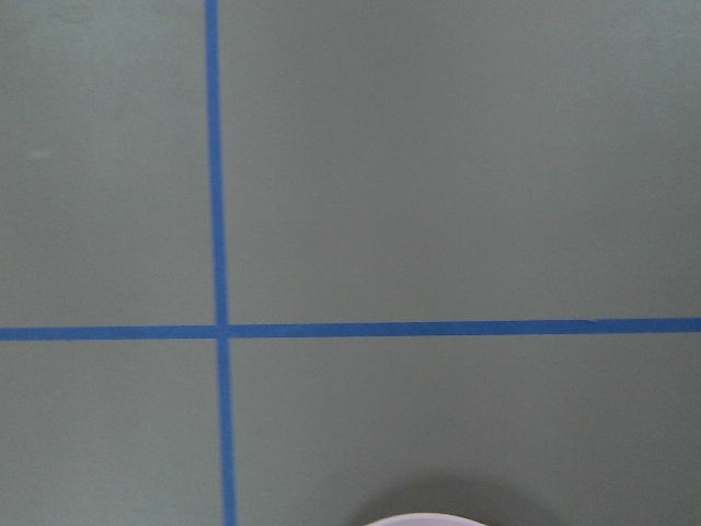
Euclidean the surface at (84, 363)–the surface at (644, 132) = 17.7 in.
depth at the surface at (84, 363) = 15.6 in.
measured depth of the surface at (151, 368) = 15.4 in.
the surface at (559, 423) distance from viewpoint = 14.2 in.
